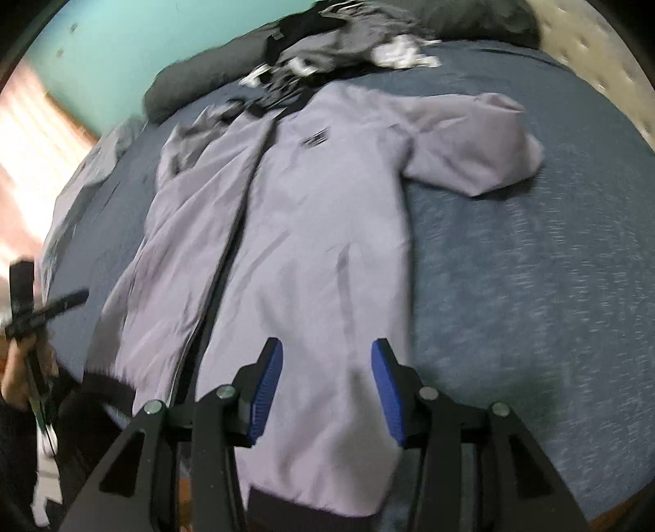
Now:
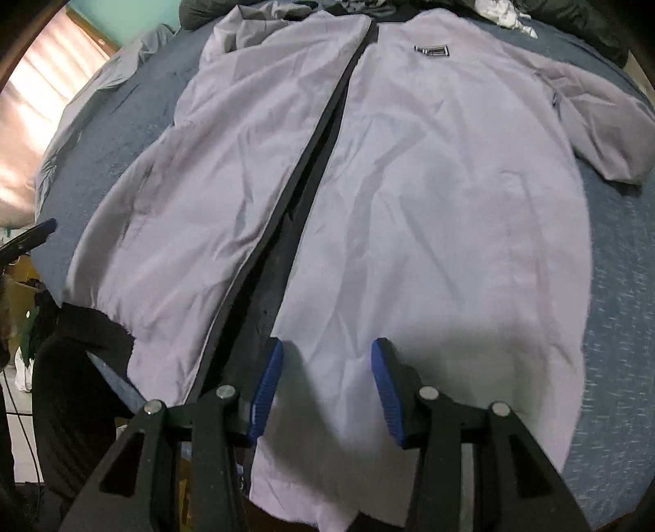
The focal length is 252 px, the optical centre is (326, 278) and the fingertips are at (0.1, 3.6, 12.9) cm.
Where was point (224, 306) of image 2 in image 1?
[180, 365]
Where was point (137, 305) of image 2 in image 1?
[135, 369]
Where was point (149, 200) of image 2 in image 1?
[136, 301]
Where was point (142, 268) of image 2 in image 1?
[136, 346]
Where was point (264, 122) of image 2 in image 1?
[197, 243]
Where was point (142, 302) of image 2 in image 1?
[138, 366]
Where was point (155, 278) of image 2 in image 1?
[144, 352]
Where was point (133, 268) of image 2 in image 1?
[130, 347]
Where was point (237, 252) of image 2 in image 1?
[185, 332]
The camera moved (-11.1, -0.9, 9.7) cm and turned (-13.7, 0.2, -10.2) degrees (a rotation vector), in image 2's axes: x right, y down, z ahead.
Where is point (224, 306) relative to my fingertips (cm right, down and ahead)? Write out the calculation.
Match in image 1: (180, 365)
Lens distortion: too large to triangulate
Depth by eye ≈ 13.2 cm
Right of the camera ≈ -5.7 cm
Down from the camera ≈ 1.5 cm
Offset = (right, down, depth) - fingertips = (-5.7, 1.5, 13.2) - (0.1, 3.6, 12.9) = (-5.8, -2.1, 0.3) cm
Between the fingers? no
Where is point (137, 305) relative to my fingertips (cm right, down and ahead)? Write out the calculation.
Match in image 1: (135, 369)
Lens distortion: too large to triangulate
Depth by eye ≈ 14.7 cm
Right of the camera ≈ -14.0 cm
Down from the camera ≈ 2.0 cm
Offset = (right, down, depth) - fingertips = (-14.0, 2.0, 14.7) - (0.1, 3.6, 12.9) = (-14.1, -1.6, 1.8) cm
Between the fingers? no
